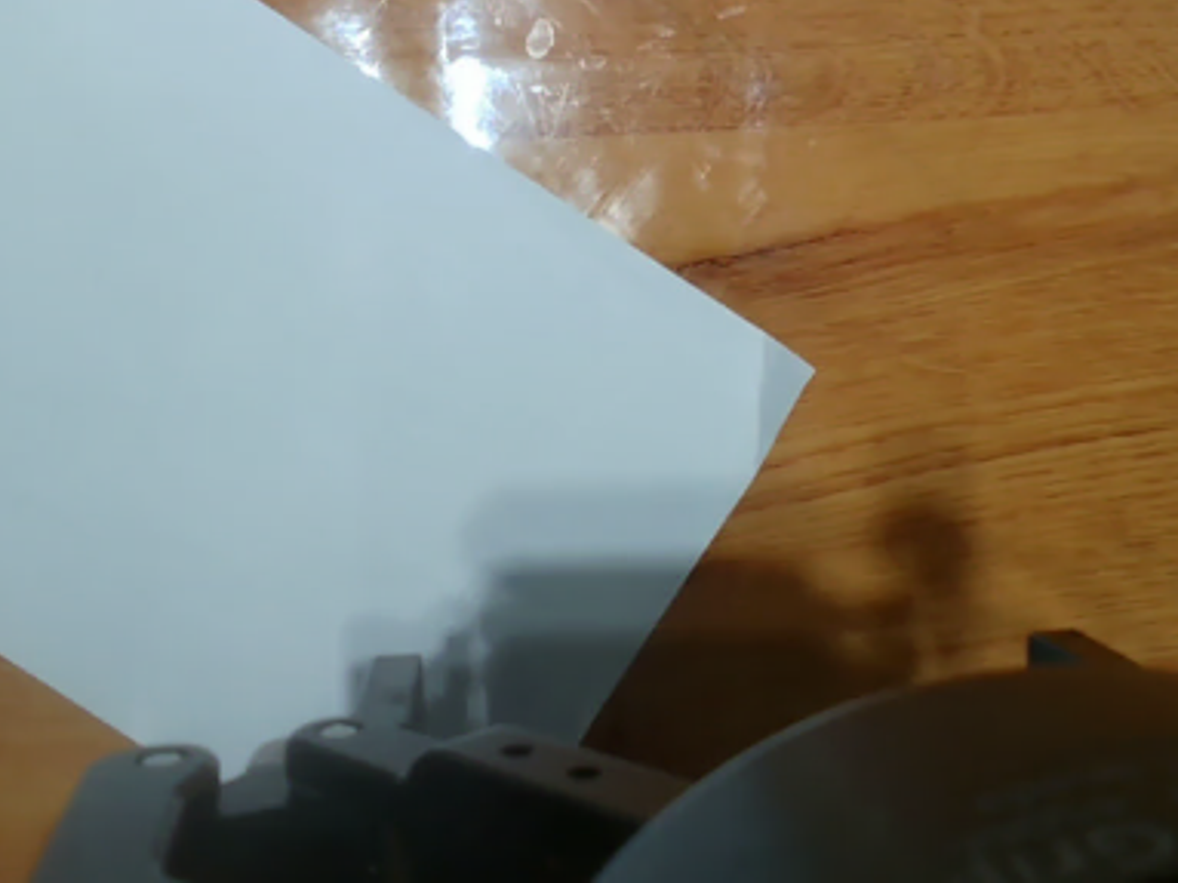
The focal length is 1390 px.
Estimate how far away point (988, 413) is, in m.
0.43
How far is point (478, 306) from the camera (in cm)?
42.7
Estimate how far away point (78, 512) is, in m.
0.43
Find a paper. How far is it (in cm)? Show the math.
Location: (192, 370)
Edge pixels: (40, 675), (409, 104)
Size in pixels = sqrt((409 - 40)^2 + (675 - 104)^2) = 680 px
Physical size ≈ 21.0 cm
Distance from the camera = focal length * physical size / size in pixels = 1390 * 21.0 / 680 = 42.9 cm
